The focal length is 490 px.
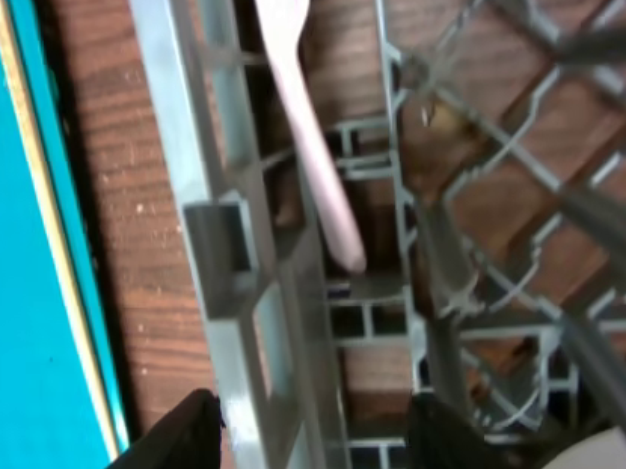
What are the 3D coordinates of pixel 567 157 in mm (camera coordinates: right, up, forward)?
(98, 30, 188)

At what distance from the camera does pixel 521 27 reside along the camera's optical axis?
0.583ft

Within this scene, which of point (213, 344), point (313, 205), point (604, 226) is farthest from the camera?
point (313, 205)

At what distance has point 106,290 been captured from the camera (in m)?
0.240

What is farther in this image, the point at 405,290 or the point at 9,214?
the point at 9,214

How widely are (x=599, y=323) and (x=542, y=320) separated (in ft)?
0.074

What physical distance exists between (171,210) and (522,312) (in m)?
0.158

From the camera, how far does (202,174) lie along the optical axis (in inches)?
4.24

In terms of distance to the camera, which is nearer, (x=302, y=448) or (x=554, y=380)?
(x=302, y=448)

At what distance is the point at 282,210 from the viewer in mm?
203

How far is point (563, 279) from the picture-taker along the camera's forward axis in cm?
20.1

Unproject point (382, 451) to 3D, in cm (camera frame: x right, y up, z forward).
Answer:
(3.2, -10.1, 22.7)

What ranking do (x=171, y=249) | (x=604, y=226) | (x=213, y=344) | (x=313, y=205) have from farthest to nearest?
(x=171, y=249)
(x=313, y=205)
(x=604, y=226)
(x=213, y=344)

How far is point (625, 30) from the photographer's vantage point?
0.483ft

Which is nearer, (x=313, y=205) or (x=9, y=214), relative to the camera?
(x=313, y=205)

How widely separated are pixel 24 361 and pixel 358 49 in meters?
0.231

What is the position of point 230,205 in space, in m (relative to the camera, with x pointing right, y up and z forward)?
(-0.022, 0.008, 0.129)

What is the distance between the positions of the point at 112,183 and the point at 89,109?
33 millimetres

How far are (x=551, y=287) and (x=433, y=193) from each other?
6.3 centimetres

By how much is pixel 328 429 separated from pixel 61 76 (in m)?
0.187

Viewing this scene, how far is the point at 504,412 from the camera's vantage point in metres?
0.200

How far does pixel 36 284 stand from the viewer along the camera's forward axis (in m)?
0.242

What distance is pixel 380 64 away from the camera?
0.614ft
